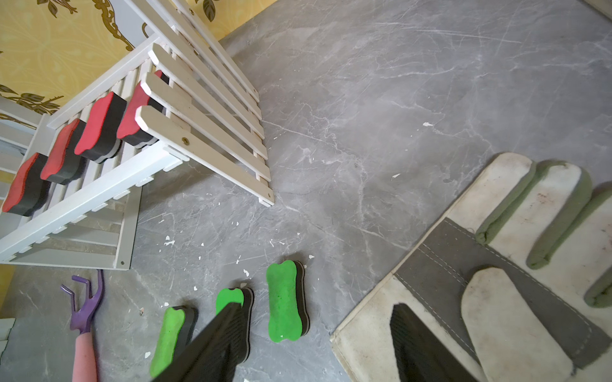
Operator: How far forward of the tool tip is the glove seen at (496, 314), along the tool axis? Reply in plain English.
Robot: Close to 2.0 inches.
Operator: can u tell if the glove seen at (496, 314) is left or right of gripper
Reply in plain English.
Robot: Right.
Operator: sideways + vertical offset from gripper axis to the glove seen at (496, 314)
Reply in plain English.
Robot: Move the gripper 5.7 inches to the right and 2.7 inches down.
